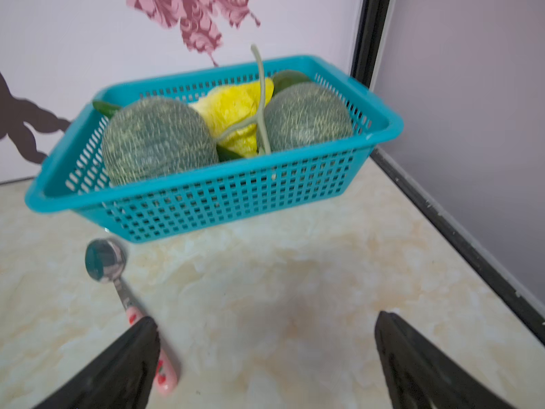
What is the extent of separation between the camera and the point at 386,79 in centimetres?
41.2

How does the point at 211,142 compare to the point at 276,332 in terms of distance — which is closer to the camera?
the point at 276,332

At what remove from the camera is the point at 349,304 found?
0.721 feet

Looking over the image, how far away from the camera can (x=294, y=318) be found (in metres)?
0.214

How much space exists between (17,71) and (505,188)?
0.681m

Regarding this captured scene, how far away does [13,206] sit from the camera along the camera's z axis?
341mm

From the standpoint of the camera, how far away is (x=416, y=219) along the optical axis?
0.282m

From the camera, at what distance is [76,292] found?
24.2 centimetres

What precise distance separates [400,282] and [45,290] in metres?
0.373

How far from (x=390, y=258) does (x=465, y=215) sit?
6.32 inches

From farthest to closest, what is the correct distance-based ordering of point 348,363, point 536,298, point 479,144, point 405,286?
point 479,144
point 536,298
point 405,286
point 348,363

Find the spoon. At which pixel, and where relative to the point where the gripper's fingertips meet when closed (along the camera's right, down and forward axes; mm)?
(104, 263), offset (-176, 10, 142)

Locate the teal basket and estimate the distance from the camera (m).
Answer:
(232, 198), 0.243 m

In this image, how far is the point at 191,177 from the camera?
0.193m

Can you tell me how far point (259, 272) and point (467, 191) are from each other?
297 mm

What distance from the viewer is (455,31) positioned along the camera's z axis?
0.944 feet

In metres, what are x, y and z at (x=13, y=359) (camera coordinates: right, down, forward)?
(-0.232, 0.129, 0.203)

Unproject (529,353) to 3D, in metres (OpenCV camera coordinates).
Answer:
(0.207, 0.111, 0.191)

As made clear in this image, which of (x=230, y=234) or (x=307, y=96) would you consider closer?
(x=307, y=96)
